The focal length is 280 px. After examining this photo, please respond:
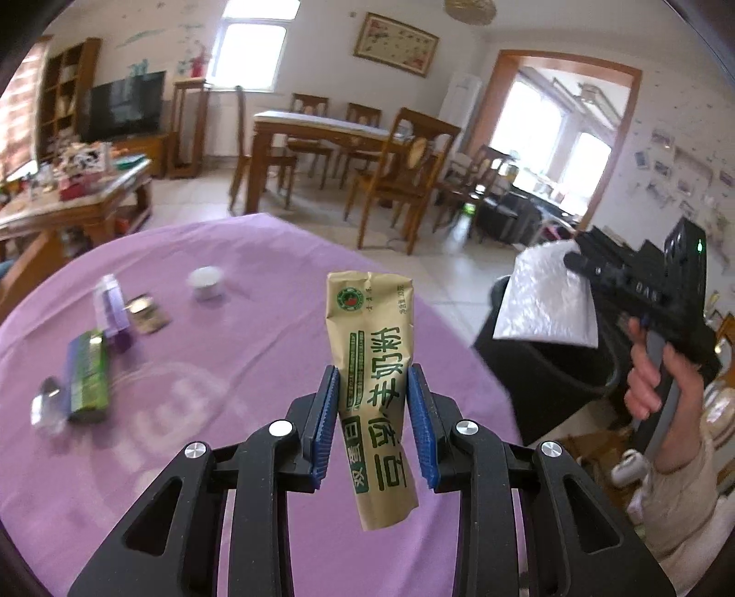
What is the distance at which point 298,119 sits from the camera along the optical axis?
4.879 feet

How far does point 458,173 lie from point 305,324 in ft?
10.038

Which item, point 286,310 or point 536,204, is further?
point 536,204

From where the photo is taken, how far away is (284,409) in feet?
0.598

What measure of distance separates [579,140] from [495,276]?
3.476 m

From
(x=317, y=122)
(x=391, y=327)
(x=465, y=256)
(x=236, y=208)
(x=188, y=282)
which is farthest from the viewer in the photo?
(x=465, y=256)

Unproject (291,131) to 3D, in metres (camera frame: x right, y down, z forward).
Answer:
(-0.480, -1.101, 1.471)

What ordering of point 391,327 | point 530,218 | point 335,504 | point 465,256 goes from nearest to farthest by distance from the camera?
point 391,327
point 335,504
point 465,256
point 530,218

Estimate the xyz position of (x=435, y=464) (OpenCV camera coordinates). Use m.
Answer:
(0.018, 0.042, 0.067)

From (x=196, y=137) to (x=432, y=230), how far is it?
255.1 cm

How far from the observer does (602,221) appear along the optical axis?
152.1 centimetres

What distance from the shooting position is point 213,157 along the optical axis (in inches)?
98.31

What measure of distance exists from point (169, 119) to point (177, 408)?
3229 mm

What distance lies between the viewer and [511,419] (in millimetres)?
216

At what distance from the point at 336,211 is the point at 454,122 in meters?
1.885

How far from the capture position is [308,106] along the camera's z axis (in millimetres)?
2376

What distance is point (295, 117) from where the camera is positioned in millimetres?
1547

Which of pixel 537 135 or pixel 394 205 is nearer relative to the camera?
pixel 394 205

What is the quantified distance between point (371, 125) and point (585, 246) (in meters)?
2.585

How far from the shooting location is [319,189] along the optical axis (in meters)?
2.556

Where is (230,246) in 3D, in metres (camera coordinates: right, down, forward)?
(-0.162, -0.073, 0.302)

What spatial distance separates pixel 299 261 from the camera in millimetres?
314

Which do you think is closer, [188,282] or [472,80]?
[188,282]
